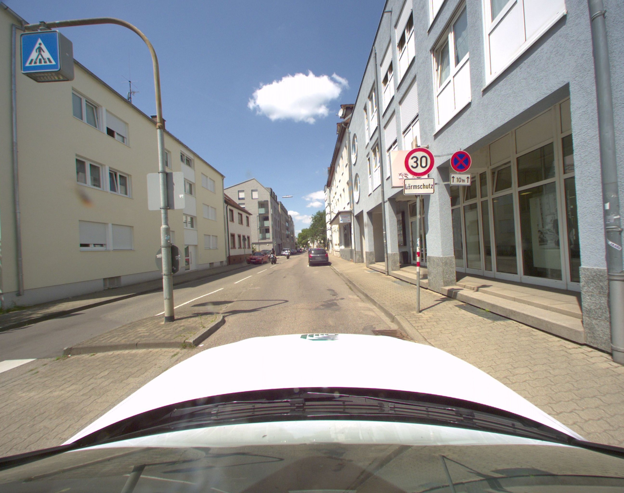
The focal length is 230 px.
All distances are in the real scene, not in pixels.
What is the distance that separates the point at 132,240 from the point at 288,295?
415 inches

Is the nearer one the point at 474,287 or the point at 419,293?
the point at 474,287

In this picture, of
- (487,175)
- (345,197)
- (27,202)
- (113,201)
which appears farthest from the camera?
(345,197)

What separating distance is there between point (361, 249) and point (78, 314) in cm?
1568

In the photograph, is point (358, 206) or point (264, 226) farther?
point (264, 226)

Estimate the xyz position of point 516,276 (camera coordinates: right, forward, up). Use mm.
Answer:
(4915, 5746, -773)

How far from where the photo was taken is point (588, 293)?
2.92 metres

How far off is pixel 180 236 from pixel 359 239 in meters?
13.3

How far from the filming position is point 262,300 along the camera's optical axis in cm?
695

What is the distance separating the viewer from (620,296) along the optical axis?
2.60m

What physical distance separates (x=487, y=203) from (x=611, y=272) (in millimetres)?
4425

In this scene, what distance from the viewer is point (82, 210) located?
993 centimetres

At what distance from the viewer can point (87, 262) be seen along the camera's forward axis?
32.9ft

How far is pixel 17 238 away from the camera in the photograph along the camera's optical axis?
7.70 meters

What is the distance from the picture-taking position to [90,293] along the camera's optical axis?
10091mm

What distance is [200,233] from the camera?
20.0m

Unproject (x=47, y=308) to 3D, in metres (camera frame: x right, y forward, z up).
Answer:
(-8.48, 7.37, -1.97)

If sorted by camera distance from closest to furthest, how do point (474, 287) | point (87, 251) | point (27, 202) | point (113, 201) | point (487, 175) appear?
point (474, 287), point (487, 175), point (27, 202), point (87, 251), point (113, 201)

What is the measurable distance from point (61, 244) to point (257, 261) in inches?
704

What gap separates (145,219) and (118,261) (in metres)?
3.03

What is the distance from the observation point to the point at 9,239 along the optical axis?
749 centimetres

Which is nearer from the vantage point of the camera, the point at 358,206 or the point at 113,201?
the point at 113,201

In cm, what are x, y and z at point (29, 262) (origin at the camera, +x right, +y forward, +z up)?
(-982, 800, -60)
